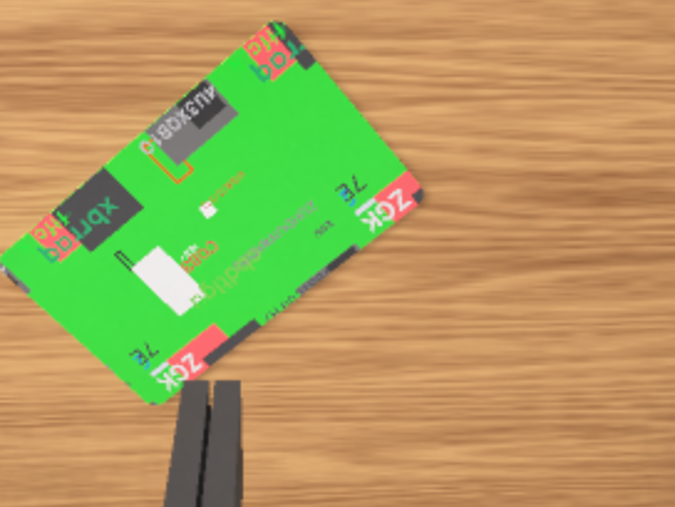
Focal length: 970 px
Question: Depth-wise, which is further back, the spot at (291,456) or the spot at (174,1)?
Answer: the spot at (291,456)

Question: Who's farther from the camera here, the spot at (199,224) or the spot at (438,478)?
Answer: the spot at (438,478)

Question: Tell me the distance from the camera to the card at (214,217). Use cm.
Answer: 22cm

Question: Estimate depth: the spot at (172,187). Use cm.
Answer: 22cm

Question: Depth estimate for the spot at (549,16), please. Use cm.
Answer: 21cm

